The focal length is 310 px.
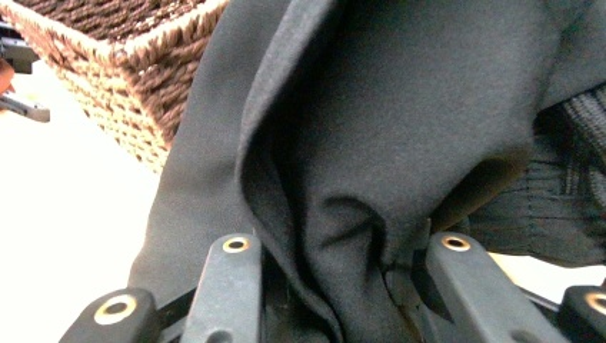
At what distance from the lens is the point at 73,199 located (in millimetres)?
254

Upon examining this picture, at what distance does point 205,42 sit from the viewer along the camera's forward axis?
0.496ft

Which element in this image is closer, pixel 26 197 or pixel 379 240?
pixel 379 240

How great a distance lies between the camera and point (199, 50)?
151 millimetres

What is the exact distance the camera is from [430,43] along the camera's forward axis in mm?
70

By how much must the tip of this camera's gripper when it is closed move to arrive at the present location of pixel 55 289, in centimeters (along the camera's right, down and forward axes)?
(-16.9, 7.0, 8.8)

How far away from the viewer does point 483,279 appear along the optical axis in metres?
0.06

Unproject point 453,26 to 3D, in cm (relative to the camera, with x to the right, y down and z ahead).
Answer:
(3.4, -3.2, 6.9)

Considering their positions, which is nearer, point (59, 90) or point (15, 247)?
point (15, 247)

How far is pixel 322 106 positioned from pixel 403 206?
3.1cm

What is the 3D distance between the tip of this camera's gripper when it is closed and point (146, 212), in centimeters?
17.7

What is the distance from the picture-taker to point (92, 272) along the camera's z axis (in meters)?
0.20

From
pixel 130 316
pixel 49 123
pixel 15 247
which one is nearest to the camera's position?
pixel 130 316

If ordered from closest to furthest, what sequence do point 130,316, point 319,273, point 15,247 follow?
point 130,316 → point 319,273 → point 15,247

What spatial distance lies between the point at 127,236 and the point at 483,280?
228mm

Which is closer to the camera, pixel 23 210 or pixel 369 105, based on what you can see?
pixel 369 105

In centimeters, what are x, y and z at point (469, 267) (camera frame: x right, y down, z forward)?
(3.5, 2.0, 6.4)

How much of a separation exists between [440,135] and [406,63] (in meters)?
0.02

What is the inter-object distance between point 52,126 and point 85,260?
0.21m

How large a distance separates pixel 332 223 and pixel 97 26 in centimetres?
37.1

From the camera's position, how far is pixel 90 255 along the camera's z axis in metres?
0.21

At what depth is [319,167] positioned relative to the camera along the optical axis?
0.08m

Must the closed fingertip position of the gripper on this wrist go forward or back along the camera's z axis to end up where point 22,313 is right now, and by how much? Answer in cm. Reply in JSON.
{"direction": "forward", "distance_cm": 7.9}

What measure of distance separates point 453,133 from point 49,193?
12.54 inches

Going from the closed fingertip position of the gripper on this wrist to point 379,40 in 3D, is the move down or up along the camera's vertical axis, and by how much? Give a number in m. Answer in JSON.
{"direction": "up", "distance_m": 0.037}

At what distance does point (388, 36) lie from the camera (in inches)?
2.81

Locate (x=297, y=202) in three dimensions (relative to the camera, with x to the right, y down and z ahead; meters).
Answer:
(-0.001, 0.008, 0.080)
